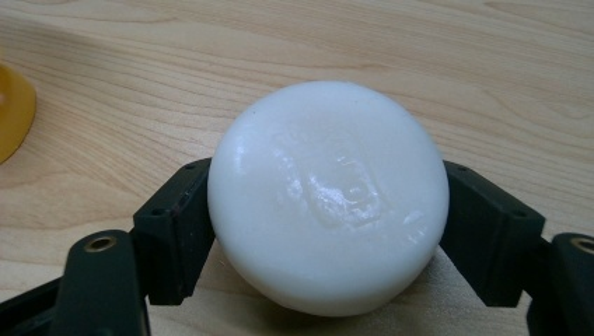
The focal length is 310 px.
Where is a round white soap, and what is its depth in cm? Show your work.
Pixel: (328, 193)
Opposite edges: (233, 126), (422, 268)
Size in pixels = sqrt((422 - 233)^2 + (268 - 126)^2) = 236 px
True size: about 5.3 cm
Depth = focal length * true size / size in pixels = 310 * 5.3 / 236 = 7.0 cm
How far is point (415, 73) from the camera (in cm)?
13.9
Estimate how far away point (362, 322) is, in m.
0.094
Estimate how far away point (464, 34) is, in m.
0.150
